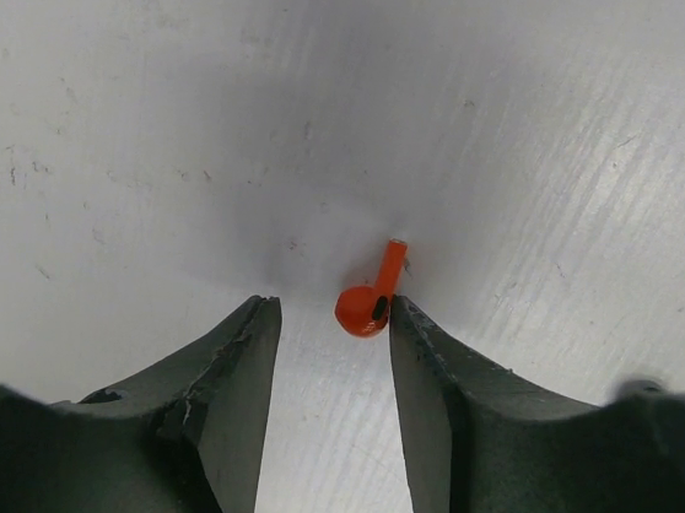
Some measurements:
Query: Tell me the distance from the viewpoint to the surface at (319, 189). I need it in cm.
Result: Estimated at 14.1 cm.
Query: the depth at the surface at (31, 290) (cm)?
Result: That's 17.5 cm.
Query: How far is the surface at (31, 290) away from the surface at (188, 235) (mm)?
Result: Close to 72 mm.
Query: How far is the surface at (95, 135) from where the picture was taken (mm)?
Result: The depth is 146 mm.
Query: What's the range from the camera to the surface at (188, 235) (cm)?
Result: It's roughly 15.4 cm from the lens.
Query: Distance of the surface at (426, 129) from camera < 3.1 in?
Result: No.
